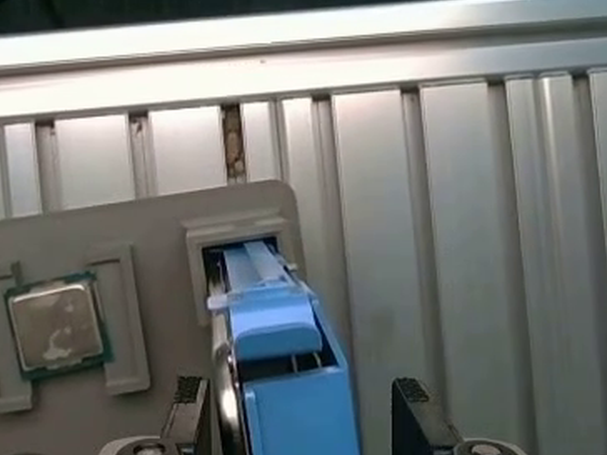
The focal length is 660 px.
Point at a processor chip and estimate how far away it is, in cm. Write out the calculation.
Position in the image: (55, 317)
Opposite edges: (48, 282), (67, 370)
Size in pixels = sqrt((67 - 48)^2 + (370 - 282)^2) = 90 px
Real size: about 3.6 cm
Depth = focal length * real size / size in pixels = 660 * 3.6 / 90 = 26.4 cm
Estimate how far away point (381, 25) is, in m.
0.294
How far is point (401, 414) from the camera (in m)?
0.139
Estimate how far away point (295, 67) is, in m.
0.293
